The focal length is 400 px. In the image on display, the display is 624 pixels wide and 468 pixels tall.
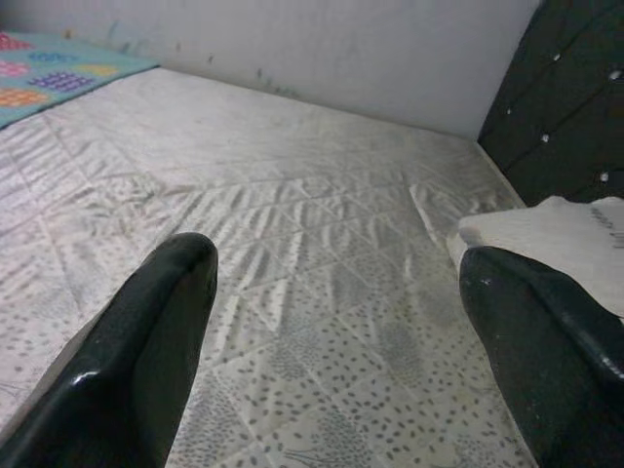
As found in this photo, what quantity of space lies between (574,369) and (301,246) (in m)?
0.614

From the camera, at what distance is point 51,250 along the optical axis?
1.791 feet

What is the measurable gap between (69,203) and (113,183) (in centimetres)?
9.2

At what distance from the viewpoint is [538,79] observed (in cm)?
108.1

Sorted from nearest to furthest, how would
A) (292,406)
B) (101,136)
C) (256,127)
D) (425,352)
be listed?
(292,406), (425,352), (101,136), (256,127)

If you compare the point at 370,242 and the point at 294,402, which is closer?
the point at 294,402

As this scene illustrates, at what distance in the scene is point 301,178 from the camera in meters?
0.886

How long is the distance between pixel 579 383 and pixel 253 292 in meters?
0.515

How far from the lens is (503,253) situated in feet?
0.303

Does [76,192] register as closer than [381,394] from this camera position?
No

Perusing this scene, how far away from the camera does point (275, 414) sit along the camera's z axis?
0.414 metres

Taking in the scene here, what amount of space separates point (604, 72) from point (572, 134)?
132 mm

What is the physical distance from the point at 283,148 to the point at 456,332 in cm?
62.8

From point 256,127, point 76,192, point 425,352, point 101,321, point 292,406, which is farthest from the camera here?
point 256,127

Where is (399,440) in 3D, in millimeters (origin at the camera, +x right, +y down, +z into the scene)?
(88, 219, 421)

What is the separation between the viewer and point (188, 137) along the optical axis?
94.2cm

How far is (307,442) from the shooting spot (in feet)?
1.306

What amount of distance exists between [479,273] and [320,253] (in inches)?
22.62

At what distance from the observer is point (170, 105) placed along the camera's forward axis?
1.095 m

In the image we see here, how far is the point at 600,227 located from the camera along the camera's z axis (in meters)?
0.581

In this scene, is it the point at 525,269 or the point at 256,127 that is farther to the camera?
the point at 256,127

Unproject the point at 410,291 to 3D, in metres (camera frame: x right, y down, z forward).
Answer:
(0.153, 0.092, 0.640)

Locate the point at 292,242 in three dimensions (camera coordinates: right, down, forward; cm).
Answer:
(-3.9, 1.5, 67.9)
